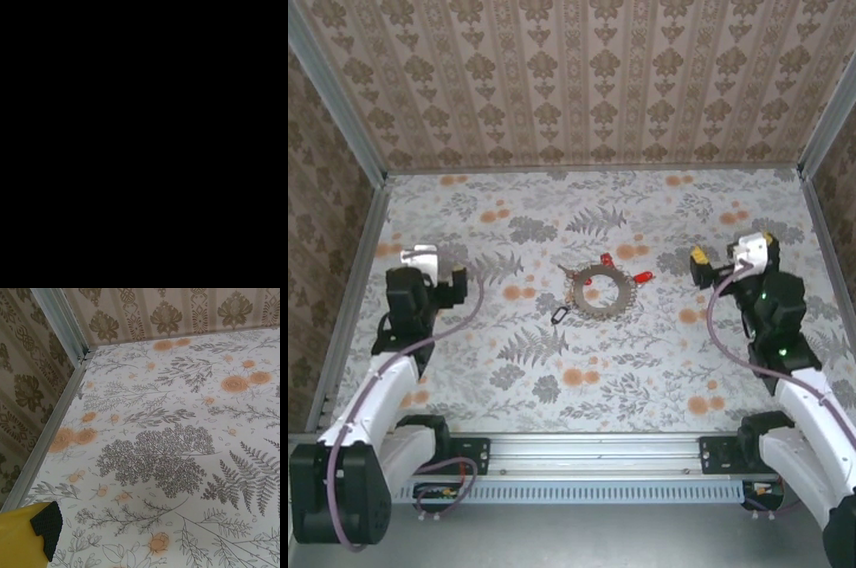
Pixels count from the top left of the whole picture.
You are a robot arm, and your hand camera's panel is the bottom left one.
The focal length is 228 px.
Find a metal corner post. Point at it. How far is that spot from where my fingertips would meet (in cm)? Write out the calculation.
Where the fingertips would meet: at (171, 511), depth ~ 9.4 cm
Metal corner post: at (60, 323), depth ~ 48.3 cm
Ahead = object depth - fingertip depth = 48.3 - 9.4 = 38.9 cm
Right of the fingertips ~ -23.1 cm
Down from the fingertips ~ -26.0 cm
Distance = sqrt(ahead**2 + right**2 + down**2) = sqrt(38.9**2 + (-23.1)**2 + (-26.0)**2) = 52.2 cm
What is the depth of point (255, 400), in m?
0.329
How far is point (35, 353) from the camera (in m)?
0.429
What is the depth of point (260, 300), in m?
0.441
